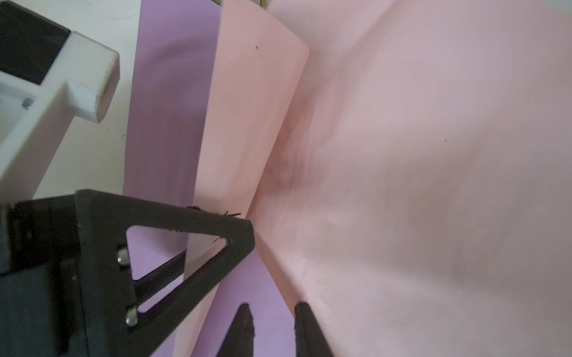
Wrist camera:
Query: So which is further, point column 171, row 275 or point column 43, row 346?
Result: Point column 171, row 275.
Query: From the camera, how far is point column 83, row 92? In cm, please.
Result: 11cm.
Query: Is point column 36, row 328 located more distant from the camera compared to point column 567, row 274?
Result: No.
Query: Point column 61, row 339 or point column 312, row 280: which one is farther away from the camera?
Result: Point column 312, row 280.
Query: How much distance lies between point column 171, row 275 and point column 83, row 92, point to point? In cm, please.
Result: 11cm.
